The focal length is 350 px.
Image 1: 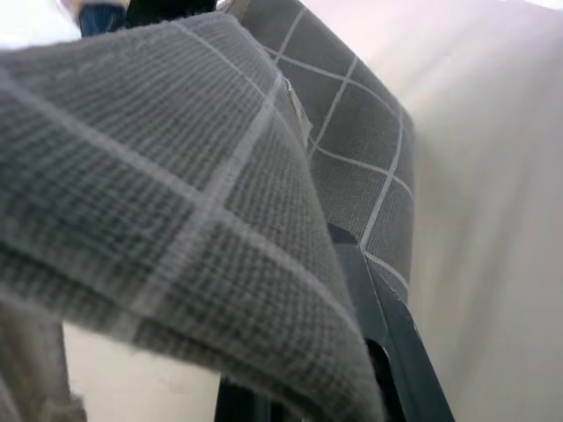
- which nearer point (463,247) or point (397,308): point (397,308)
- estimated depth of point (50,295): 4.0cm
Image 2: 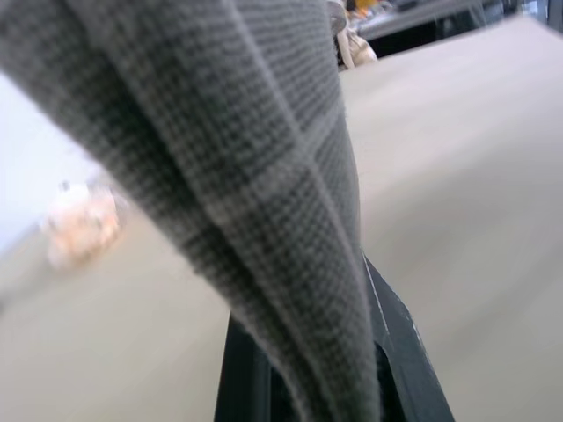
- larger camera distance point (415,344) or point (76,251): point (76,251)
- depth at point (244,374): 6.0cm
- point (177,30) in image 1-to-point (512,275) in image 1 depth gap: 7.1cm
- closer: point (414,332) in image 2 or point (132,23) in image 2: point (132,23) in image 2
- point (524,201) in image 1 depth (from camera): 15.5cm
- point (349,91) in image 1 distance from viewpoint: 14.2cm
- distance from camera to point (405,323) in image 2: 6.6cm
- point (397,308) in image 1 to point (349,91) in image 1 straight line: 10.1cm
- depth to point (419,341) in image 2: 6.3cm
